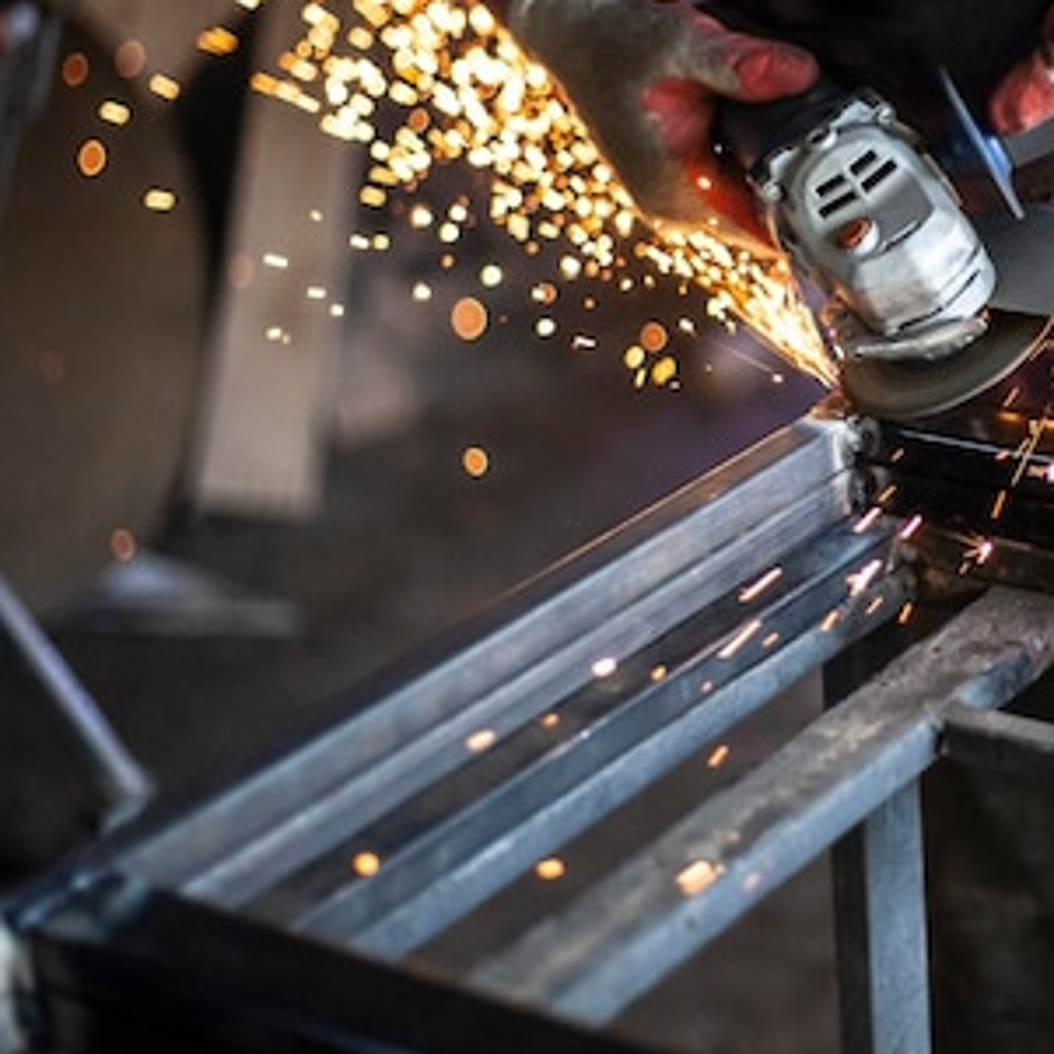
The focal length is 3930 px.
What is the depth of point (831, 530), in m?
1.60
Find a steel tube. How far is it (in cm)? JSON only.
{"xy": [779, 817], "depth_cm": 139.4}
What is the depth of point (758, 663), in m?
1.48
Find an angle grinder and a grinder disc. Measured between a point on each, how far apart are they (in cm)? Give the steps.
Angle grinder: pixel (915, 250), depth ≈ 156.9 cm
Grinder disc: pixel (943, 376), depth ≈ 162.7 cm
Offset in the image plane ≈ 5.3 cm
Depth offset = 162.7 − 156.9 = 5.8 cm
Straight-line distance = √(offset in the image plane² + depth offset²) = √(5.3² + 5.8²) = 7.9 cm
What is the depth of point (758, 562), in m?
1.56
